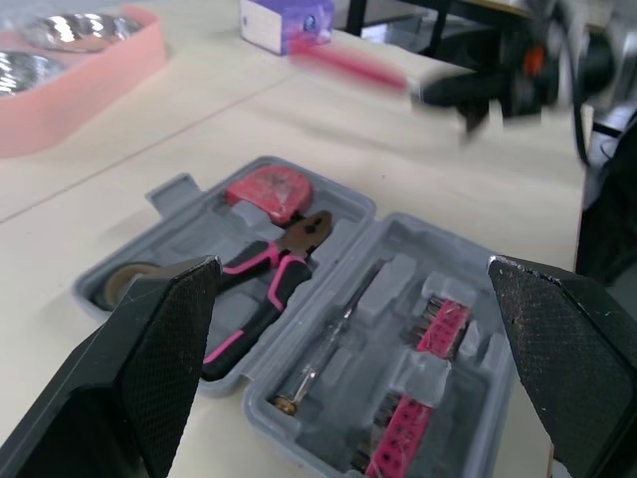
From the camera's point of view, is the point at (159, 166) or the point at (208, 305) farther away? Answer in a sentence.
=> The point at (159, 166) is more distant.
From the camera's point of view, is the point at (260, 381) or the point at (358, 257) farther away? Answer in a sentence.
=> The point at (358, 257) is more distant.
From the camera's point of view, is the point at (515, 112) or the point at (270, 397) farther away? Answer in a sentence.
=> The point at (515, 112) is more distant.
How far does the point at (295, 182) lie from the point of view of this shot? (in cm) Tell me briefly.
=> Approximately 32.4 cm.
